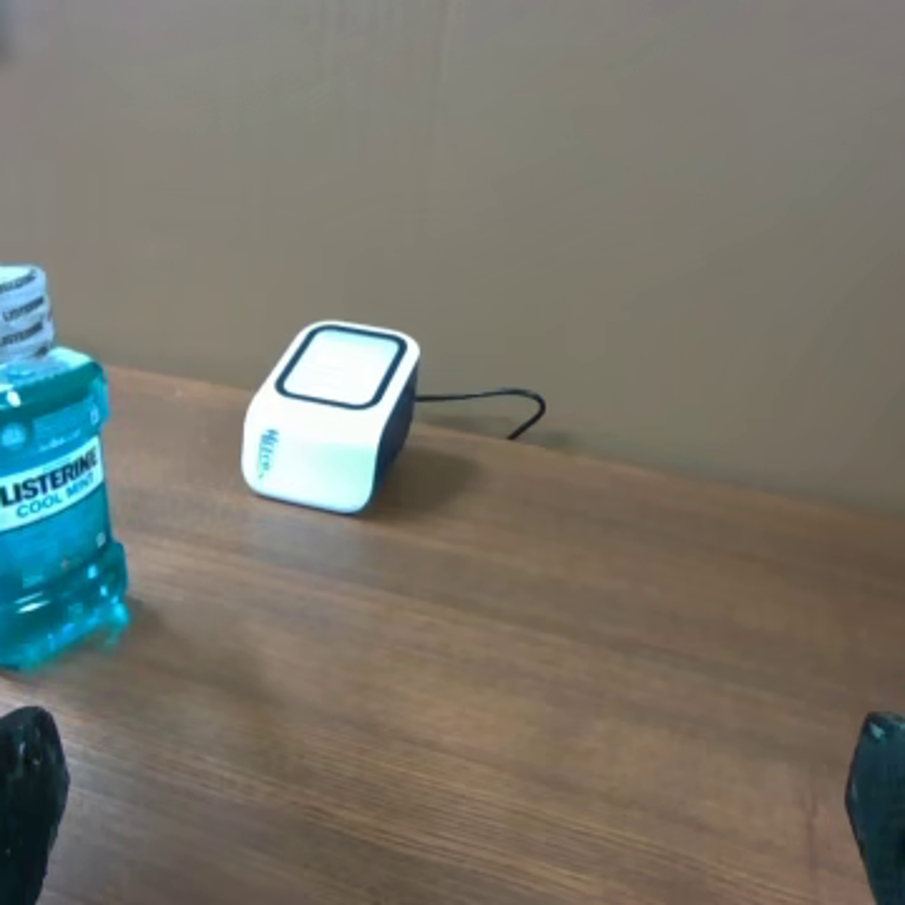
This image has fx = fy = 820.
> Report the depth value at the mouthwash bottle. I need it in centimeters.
Around 32.5 cm.
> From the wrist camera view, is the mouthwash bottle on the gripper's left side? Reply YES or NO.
YES.
